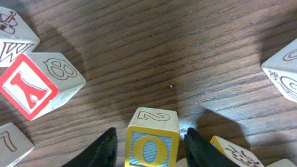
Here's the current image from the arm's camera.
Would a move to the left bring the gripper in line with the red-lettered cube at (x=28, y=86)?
yep
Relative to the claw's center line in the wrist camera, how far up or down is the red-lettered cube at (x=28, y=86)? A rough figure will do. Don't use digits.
three centimetres up
